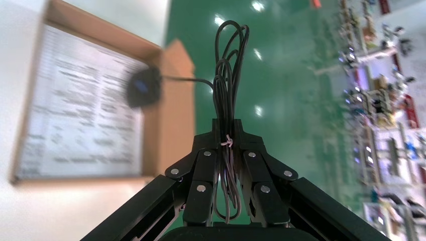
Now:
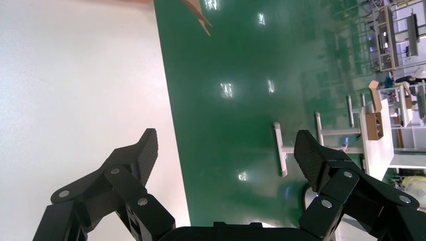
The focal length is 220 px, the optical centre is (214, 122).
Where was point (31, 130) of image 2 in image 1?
out of view
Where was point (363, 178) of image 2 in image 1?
on the gripper
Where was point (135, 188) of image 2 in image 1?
on the gripper
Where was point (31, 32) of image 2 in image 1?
[21, 221]
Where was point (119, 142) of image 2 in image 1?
out of view
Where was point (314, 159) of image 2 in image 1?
on the gripper
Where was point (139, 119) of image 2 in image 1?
out of view
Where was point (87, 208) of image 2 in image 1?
on the gripper
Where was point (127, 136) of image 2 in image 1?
out of view
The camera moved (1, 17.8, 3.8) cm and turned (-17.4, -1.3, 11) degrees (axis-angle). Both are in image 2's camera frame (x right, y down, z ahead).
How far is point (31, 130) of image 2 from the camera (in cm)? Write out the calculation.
In image 1: out of view, so can't triangulate
Estimated depth ≈ 25.1 cm
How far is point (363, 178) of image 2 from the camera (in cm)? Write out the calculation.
In image 1: it moves with the camera, so can't triangulate
Estimated depth ≈ 9.8 cm
